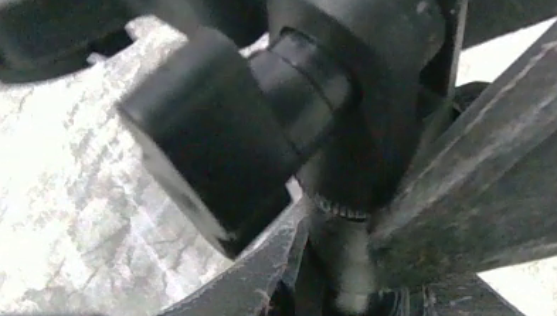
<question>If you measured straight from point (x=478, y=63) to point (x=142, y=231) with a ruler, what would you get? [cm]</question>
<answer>17.0 cm.</answer>
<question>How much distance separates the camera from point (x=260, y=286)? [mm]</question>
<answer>93 mm.</answer>
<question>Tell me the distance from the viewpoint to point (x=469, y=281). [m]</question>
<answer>0.092 m.</answer>
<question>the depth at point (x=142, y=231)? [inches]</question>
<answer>10.2 in.</answer>
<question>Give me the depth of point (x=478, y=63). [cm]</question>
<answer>28.6 cm.</answer>
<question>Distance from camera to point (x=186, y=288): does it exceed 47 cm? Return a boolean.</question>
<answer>False</answer>
